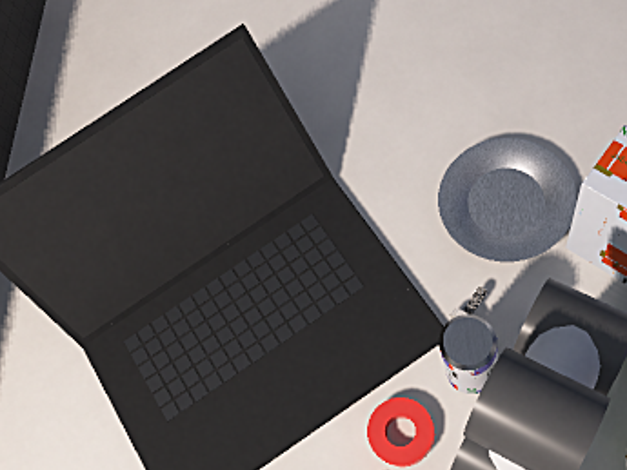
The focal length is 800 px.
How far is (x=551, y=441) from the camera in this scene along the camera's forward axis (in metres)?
0.528

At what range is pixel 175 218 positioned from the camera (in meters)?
0.899

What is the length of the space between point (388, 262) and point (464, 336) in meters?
0.190

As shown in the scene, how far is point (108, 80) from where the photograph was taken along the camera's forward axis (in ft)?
3.565

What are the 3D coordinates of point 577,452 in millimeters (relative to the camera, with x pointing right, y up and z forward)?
(175, -145, 522)

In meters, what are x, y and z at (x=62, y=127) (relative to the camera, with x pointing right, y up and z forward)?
(-0.332, 0.142, 1.074)

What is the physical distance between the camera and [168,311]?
36.74 inches

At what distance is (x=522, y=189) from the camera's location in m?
0.904

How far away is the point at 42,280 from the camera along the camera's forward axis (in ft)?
2.878

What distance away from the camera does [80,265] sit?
0.885 metres

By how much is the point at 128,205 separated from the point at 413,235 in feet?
1.051

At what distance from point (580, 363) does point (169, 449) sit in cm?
47.9

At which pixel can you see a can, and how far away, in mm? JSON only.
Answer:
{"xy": [467, 352], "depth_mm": 721}

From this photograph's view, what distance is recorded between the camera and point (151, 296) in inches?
37.02
